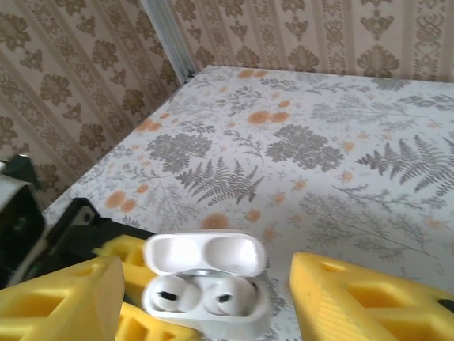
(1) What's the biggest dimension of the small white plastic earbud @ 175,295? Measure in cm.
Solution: 2.1 centimeters
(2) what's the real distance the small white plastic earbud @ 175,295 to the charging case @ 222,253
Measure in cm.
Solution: 2.8 centimeters
